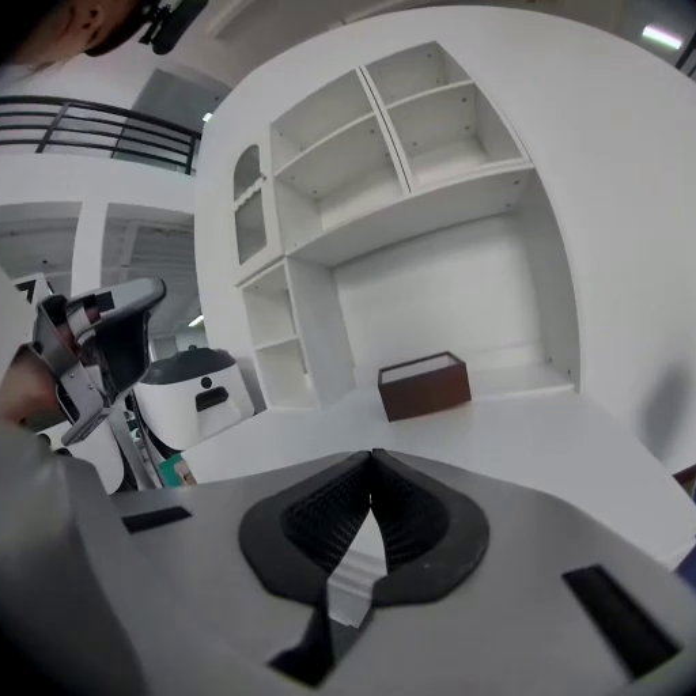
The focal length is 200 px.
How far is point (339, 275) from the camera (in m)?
0.768
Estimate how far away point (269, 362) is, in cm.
75.0
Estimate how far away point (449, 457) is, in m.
0.298
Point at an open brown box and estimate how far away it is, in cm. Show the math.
Location: (424, 384)
Endpoints: (380, 397), (467, 375)
Apparent span = √((467 − 380)² + (397 − 375)²) = 90 px
Actual span ≈ 19.5 cm
Depth = focal length × actual span ÷ apparent span = 200 × 19.5 ÷ 90 = 43.3 cm
